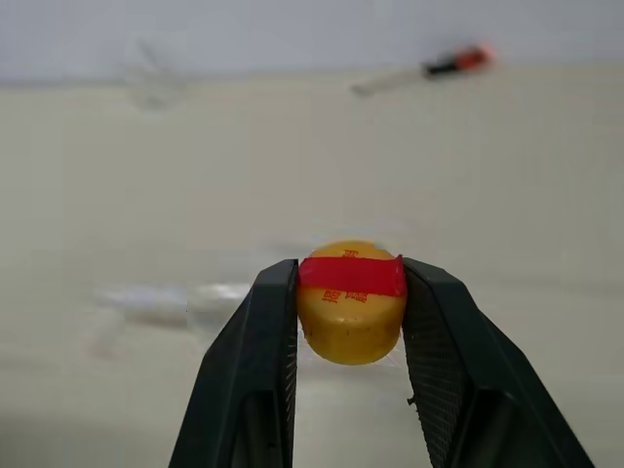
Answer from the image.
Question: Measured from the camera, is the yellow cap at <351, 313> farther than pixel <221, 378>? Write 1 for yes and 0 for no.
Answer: 1

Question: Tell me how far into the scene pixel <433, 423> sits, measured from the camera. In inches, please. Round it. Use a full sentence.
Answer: The z-distance from the camera to pixel <433, 423> is 3 inches.

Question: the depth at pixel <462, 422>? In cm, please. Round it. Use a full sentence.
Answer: Pixel <462, 422> lies at roughly 6 centimetres from the camera.

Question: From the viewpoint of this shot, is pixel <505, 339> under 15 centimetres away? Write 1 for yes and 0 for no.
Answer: 1

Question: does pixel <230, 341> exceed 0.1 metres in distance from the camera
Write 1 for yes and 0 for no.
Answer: 0

